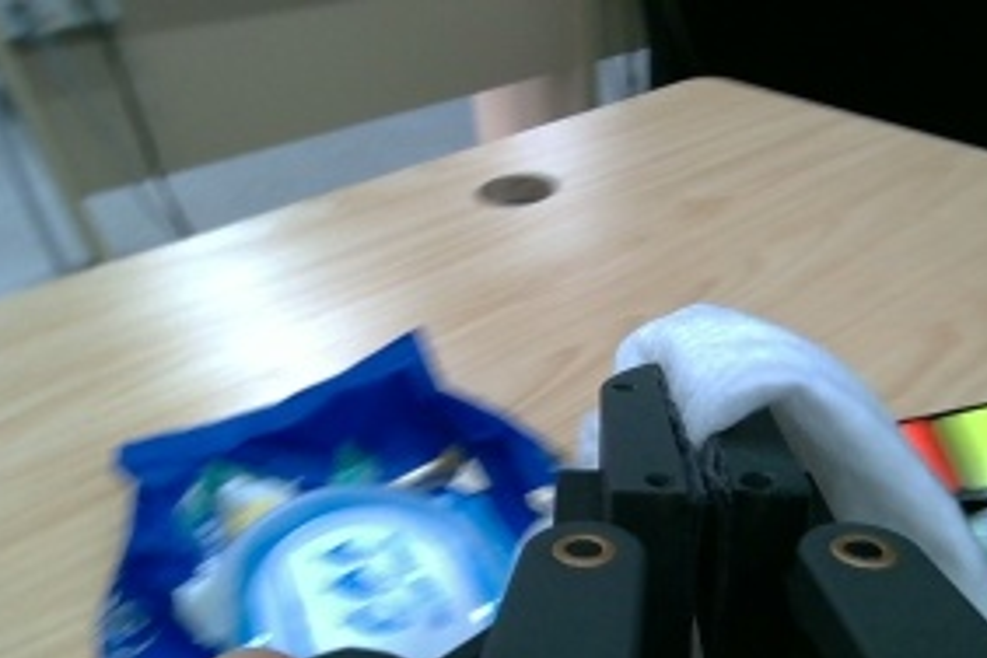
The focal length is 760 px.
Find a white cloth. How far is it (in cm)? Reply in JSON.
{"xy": [740, 365], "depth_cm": 10.0}
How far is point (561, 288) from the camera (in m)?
0.38
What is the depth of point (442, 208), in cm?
45.6
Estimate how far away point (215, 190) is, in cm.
147.1
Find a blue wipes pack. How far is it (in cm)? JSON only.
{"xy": [337, 512], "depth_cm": 21.9}
